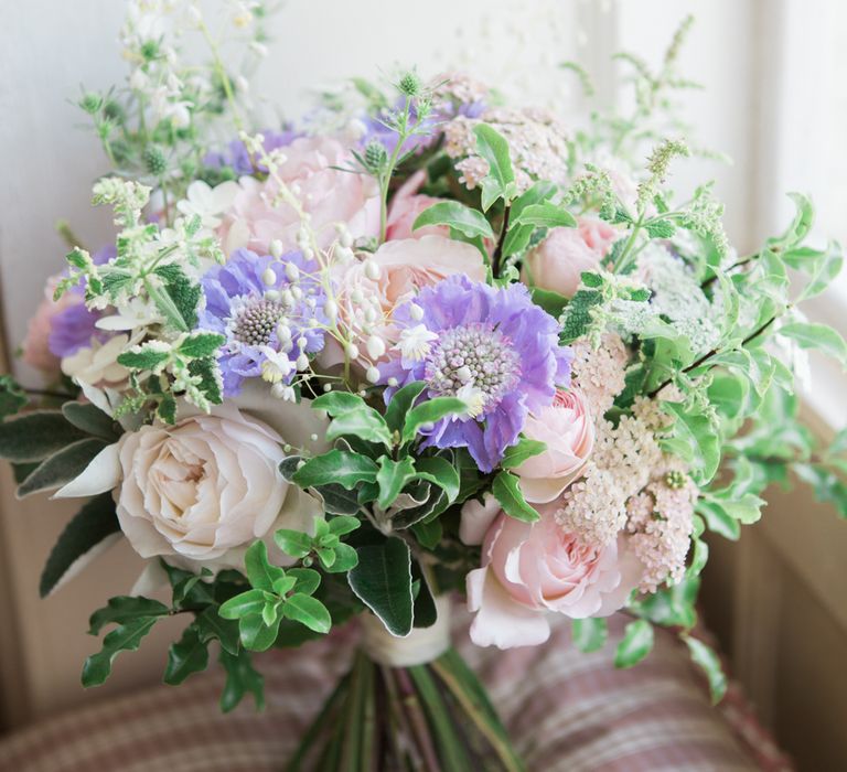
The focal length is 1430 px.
<question>Let's figure out how wide the blush pink rose near x=538, y=576 is. Give it in centimeters.</question>
<answer>around 7.0 cm</answer>
<question>How much jaw opening does the purple scabiosa flower near x=480, y=362 require in centimeters?</question>
<answer>around 7.1 cm</answer>
<question>Grasp planning: width of the pale pink bloom near x=207, y=491 in centimeters?</question>
<answer>around 8.0 cm</answer>
<question>Tell me how far it is between the blush pink rose near x=538, y=576 and the pale pink bloom near x=207, y=491. Give it in centimeters.</question>
<answer>around 14.0 cm</answer>
<question>Based on this photo, what's the distance between the purple scabiosa flower near x=480, y=362 and the white ribbon wrap near x=409, y=644 in centimeters?</question>
<answer>around 21.2 cm</answer>
